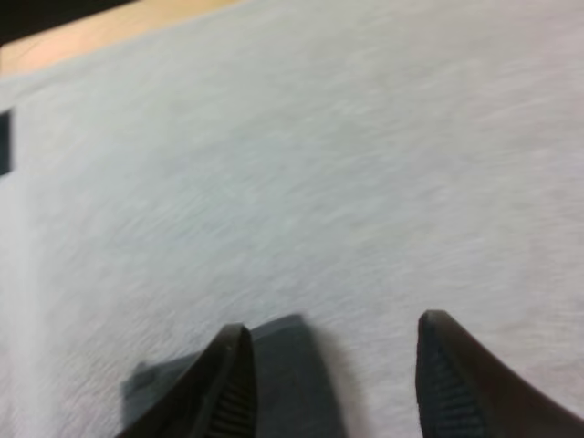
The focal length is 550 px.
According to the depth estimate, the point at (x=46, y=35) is 43 cm from the camera.
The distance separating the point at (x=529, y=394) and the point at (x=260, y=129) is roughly 33 cm.
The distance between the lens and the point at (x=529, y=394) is 8 cm.
